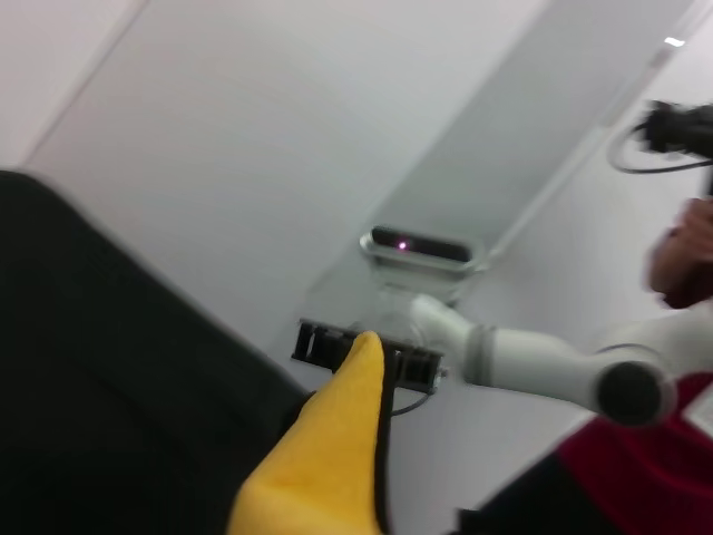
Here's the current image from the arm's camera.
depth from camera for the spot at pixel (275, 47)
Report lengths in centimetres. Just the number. 83.2
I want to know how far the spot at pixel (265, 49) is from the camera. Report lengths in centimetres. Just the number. 83.0
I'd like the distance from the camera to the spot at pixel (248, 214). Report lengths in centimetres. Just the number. 88.4
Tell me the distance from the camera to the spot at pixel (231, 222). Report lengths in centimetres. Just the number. 88.2
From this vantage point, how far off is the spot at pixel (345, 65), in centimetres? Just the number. 85.3
